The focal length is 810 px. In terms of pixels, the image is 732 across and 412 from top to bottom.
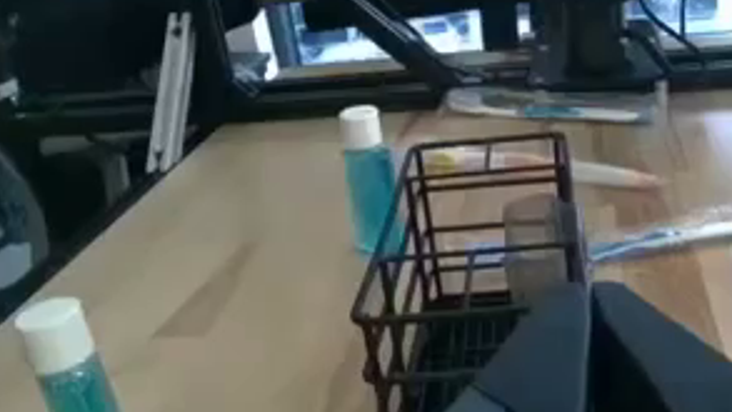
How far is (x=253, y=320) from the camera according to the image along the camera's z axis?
0.45 meters

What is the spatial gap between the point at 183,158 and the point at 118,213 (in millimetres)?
112

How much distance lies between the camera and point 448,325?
0.40m

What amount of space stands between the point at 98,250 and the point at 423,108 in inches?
12.01

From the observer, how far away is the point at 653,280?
41.0 centimetres

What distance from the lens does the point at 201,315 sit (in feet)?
1.52

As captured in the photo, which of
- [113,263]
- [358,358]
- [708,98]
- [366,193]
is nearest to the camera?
[358,358]

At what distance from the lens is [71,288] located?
0.52 meters

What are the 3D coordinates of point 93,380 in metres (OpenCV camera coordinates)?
(-0.099, 0.065, 0.331)

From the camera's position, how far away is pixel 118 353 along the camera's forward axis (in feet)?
1.46

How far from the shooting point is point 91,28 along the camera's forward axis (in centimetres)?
86.8

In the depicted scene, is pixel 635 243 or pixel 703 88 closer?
pixel 635 243

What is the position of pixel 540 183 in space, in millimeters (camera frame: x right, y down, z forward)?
(118, -15, 533)

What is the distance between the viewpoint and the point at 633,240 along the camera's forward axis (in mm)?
445

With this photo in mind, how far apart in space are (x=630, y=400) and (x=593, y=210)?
1.402 ft

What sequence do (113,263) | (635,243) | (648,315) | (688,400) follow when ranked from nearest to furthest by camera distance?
(688,400) < (648,315) < (635,243) < (113,263)

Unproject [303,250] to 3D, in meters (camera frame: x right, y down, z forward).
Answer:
(-0.035, 0.027, 0.509)

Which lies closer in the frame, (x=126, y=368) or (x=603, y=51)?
(x=126, y=368)

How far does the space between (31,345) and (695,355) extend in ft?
0.94

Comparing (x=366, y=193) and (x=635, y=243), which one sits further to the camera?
(x=366, y=193)

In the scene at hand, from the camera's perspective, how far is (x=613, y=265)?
1.409 ft

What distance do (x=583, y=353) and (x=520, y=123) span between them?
57.1 centimetres

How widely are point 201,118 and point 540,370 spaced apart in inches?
29.03
